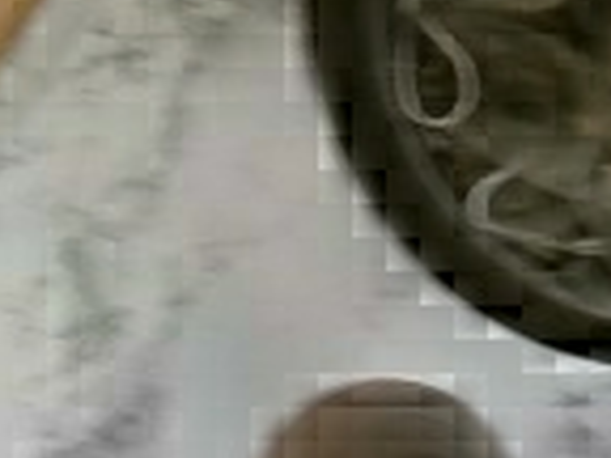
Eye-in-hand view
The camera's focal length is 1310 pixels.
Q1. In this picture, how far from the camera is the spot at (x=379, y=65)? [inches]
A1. 10.4 in

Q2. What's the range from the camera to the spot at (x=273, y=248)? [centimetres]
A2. 41.3 cm

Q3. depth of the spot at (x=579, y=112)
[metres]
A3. 0.258 m

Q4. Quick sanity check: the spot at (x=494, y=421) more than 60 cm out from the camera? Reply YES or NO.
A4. NO

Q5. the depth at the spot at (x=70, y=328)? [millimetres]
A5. 419 mm

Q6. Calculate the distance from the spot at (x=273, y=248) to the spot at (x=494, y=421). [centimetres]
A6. 8.9 cm

